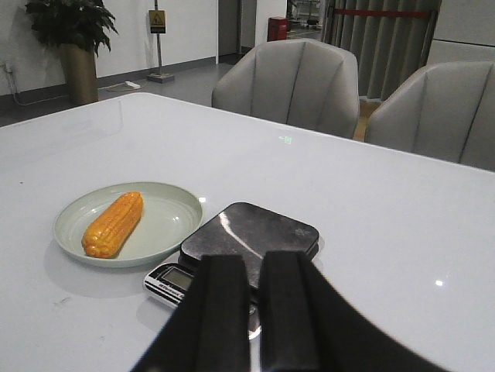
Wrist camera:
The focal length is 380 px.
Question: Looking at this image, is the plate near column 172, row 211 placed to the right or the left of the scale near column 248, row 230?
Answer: left

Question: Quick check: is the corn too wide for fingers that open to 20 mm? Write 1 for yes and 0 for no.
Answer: 1

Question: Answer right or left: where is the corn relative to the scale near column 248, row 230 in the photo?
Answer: left

